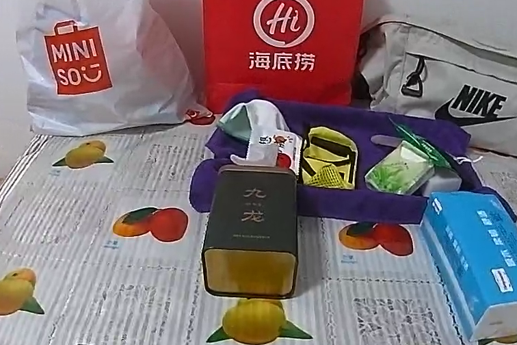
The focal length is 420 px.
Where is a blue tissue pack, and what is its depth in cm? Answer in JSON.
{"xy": [487, 265], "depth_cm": 34.9}
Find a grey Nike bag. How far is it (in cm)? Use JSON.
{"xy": [466, 98], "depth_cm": 57.5}
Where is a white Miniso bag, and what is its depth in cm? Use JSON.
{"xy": [90, 29], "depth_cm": 43.2}
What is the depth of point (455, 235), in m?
0.384
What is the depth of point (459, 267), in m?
0.373
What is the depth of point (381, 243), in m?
0.447
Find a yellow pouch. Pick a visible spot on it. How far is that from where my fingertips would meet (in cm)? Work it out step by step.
Where the fingertips would meet: pixel (280, 340), depth: about 13.1 cm
Yellow pouch: pixel (329, 159), depth: about 52.0 cm
Ahead = object depth - fingertip depth = 52.0 - 13.1 = 38.9 cm
Right of the fingertips: about 6.1 cm
Down from the fingertips: about -12.4 cm
Distance = sqrt(ahead^2 + right^2 + down^2) = sqrt(38.9^2 + 6.1^2 + (-12.4)^2) = 41.3 cm
